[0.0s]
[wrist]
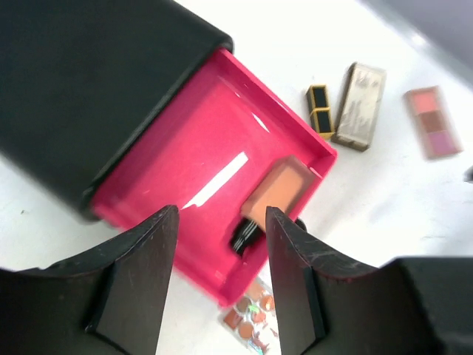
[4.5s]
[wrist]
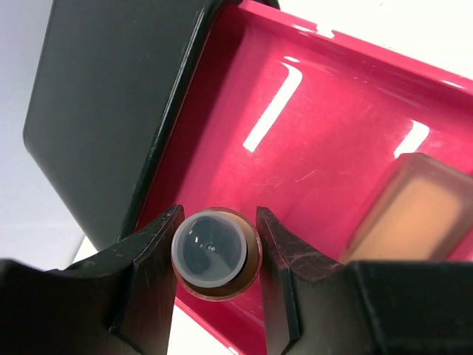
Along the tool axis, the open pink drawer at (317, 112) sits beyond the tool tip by 52 mm.
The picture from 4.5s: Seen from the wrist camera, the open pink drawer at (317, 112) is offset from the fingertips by 54 mm right.
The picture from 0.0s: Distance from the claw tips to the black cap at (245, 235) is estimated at 116 mm.
